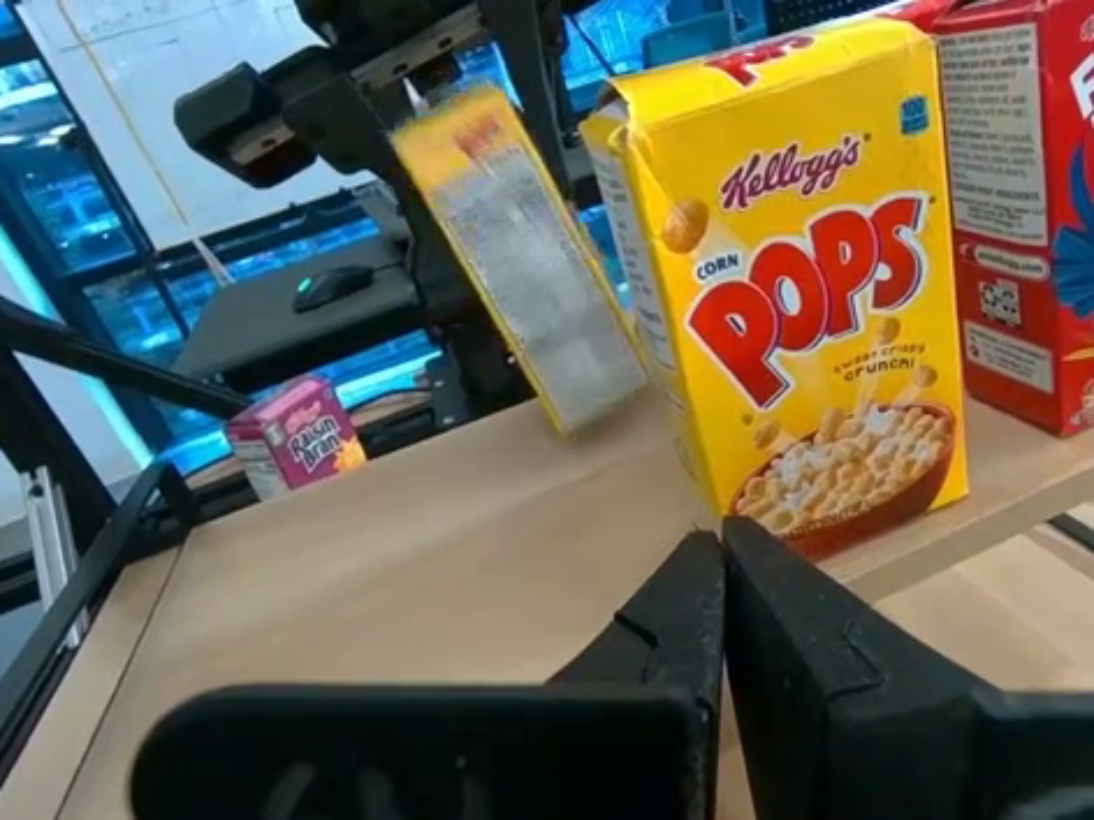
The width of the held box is 4 cm.
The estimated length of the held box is 12 cm.
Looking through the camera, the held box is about 26 cm away.
